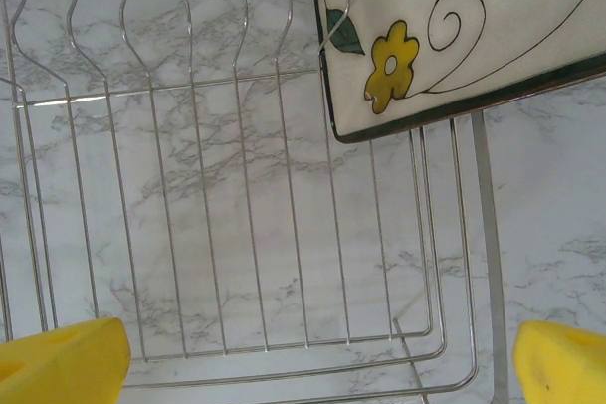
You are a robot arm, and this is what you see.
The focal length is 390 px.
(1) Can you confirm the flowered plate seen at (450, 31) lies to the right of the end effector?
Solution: Yes.
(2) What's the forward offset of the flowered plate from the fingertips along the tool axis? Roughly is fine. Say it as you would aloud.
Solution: Twelve centimetres.
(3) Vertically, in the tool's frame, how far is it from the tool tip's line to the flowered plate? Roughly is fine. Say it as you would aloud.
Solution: Up six centimetres.
